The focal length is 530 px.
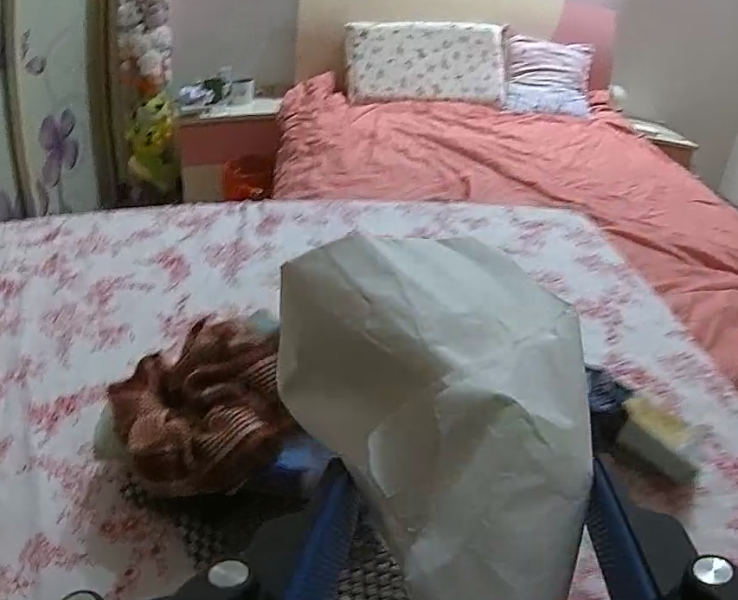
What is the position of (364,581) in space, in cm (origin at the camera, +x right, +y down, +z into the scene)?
(-0.6, 11.7, 20.2)

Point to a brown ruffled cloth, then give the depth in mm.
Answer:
[200,420], 214 mm

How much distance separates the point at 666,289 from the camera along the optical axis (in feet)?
2.993

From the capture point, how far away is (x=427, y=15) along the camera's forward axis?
6.622 ft

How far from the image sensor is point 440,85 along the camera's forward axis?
199.1 centimetres

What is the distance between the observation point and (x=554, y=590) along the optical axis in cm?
9.4

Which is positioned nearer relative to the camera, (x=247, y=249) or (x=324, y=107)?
(x=247, y=249)

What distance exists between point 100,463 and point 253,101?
2.073 m

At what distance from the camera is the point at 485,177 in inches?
54.18

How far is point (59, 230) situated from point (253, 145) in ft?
5.213

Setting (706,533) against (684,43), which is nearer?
(706,533)

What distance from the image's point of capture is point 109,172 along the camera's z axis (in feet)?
7.097

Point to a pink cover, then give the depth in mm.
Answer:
(563, 186), 1375 mm

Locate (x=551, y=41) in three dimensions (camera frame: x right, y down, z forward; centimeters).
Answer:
(77.0, -119.3, 211.6)

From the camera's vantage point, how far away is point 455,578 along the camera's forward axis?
9.7 centimetres

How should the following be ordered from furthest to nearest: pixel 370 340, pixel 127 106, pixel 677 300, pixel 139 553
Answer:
pixel 127 106, pixel 677 300, pixel 139 553, pixel 370 340

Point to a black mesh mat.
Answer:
[356, 593]

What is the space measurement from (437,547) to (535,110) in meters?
2.222

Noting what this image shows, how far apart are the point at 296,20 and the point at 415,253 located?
227.6cm

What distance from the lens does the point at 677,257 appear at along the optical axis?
1.069 meters
